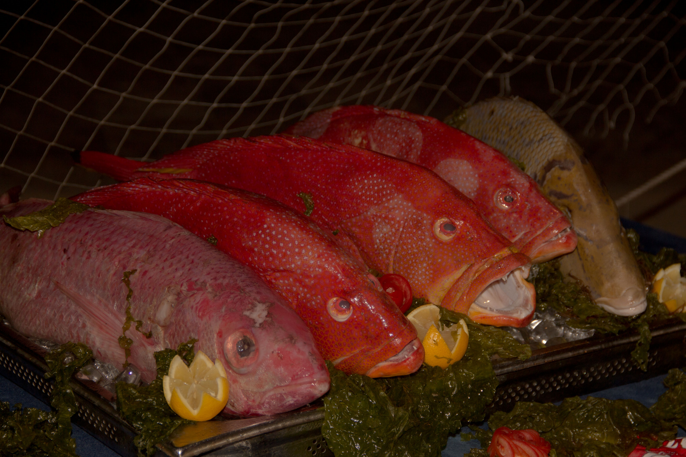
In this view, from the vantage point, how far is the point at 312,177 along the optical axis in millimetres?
2490

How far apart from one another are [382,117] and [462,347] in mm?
1131

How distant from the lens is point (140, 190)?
93.0 inches

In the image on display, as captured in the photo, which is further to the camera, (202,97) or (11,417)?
(202,97)

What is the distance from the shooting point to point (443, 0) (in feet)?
19.5

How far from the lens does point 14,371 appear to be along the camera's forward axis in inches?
93.0

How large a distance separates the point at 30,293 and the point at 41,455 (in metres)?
0.55

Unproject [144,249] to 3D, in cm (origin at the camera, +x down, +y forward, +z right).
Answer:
(7, 211, -64)

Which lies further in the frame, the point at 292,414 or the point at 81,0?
the point at 81,0

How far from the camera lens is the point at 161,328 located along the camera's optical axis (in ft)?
6.54

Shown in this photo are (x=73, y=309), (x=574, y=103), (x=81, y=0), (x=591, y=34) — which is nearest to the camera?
(x=73, y=309)

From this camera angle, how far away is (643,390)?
9.12 feet

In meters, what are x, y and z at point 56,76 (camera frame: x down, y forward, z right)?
(-1.74, 7.53, -3.28)

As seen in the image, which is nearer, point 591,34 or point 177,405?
point 177,405

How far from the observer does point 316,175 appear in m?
2.49

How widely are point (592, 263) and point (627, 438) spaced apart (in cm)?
72

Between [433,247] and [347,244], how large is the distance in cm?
33

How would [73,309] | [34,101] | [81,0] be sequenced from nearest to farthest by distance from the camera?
[73,309] → [81,0] → [34,101]

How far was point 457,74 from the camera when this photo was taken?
924 centimetres

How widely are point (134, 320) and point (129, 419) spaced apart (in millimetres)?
298

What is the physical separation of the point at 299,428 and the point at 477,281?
0.83 m

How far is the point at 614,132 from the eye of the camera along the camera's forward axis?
869 cm

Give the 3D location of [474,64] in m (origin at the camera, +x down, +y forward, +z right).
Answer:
(-2.39, 9.56, 1.91)
